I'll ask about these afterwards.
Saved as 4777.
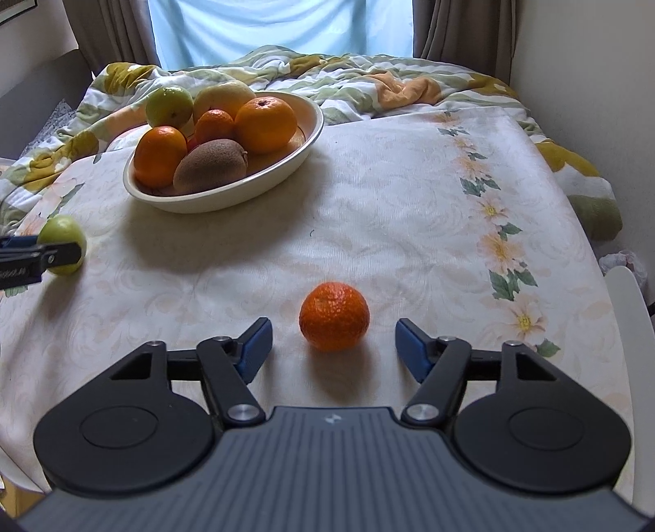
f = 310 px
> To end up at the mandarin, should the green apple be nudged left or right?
right
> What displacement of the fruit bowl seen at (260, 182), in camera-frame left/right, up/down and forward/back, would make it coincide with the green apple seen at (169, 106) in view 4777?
4.4 inches left, 3.8 inches up, 1.6 inches forward
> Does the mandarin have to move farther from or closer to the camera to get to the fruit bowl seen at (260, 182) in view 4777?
farther
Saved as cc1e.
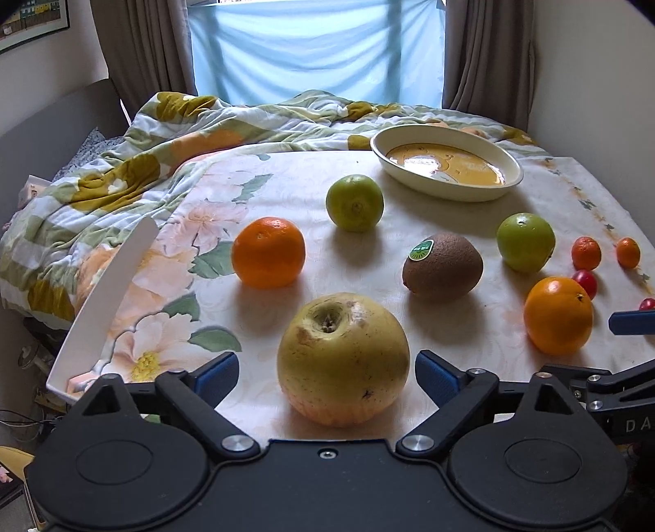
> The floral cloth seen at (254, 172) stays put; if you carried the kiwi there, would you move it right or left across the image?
left
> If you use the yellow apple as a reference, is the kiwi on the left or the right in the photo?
right
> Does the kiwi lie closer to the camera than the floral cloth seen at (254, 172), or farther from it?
closer
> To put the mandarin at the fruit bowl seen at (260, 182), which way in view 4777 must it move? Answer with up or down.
up
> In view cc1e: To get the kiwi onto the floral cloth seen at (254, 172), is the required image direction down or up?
up
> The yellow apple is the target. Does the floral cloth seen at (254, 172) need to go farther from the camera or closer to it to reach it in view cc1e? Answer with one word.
closer
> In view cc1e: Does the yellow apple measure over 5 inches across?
no
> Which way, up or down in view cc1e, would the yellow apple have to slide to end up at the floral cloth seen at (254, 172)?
up
